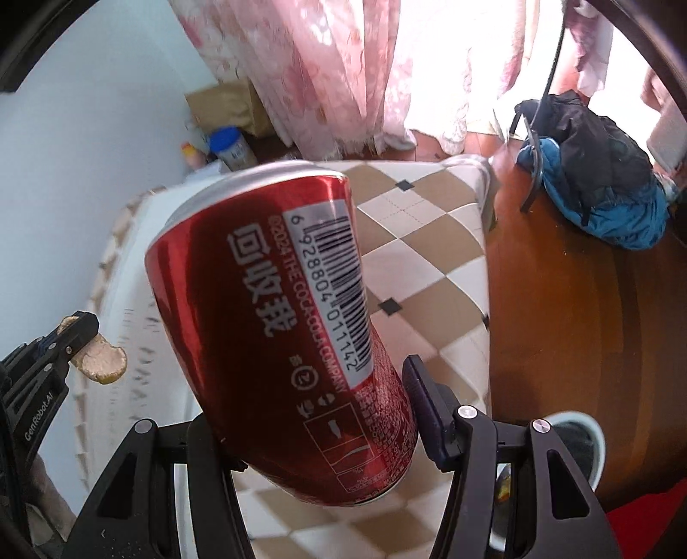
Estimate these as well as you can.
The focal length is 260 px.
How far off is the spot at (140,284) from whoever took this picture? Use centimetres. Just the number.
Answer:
28.2
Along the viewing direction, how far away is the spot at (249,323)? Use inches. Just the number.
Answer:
2.1
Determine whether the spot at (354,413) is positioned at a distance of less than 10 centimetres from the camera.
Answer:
Yes.
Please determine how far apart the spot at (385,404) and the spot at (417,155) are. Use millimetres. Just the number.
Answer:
909
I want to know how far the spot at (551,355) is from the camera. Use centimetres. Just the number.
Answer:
51.6
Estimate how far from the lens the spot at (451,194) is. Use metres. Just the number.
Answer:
0.226
